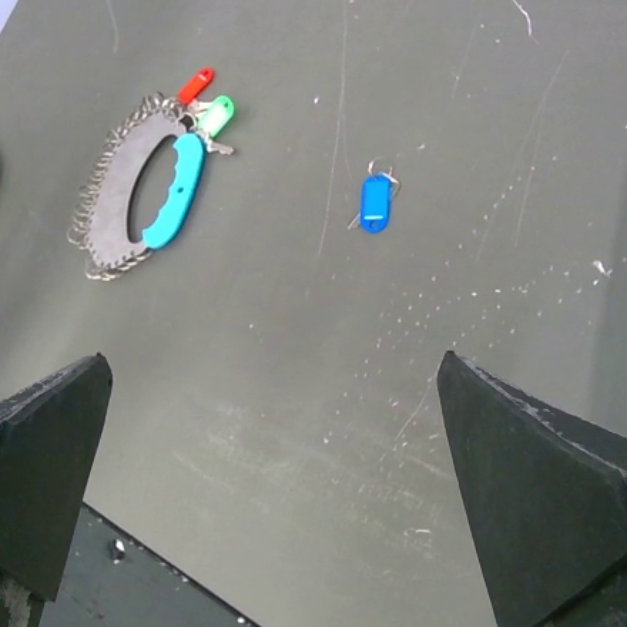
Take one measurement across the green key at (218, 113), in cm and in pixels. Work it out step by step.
True size ≈ 3.9 cm
Endpoints: (204, 131), (230, 100)
Size in the image = sqrt((230 - 204)^2 + (131 - 100)^2) = 40 px
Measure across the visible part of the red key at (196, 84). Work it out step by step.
True size ≈ 4.7 cm
Endpoints: (179, 102), (212, 69)
Size in the image = sqrt((212 - 179)^2 + (102 - 69)^2) = 47 px
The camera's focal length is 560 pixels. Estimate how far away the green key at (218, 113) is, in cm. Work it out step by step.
Depth = focal length * true size / size in the image = 560 * 3.9 / 40 = 54.6 cm
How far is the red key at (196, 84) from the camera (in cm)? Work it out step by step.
Depth = focal length * true size / size in the image = 560 * 4.7 / 47 = 56.0 cm
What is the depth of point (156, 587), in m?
0.421
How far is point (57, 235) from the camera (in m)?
0.583
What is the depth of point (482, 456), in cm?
11.8
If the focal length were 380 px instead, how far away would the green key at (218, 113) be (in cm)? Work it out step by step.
Depth = focal length * true size / size in the image = 380 * 3.9 / 40 = 37.0 cm
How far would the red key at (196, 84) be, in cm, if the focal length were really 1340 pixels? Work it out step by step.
Depth = focal length * true size / size in the image = 1340 * 4.7 / 47 = 134.0 cm
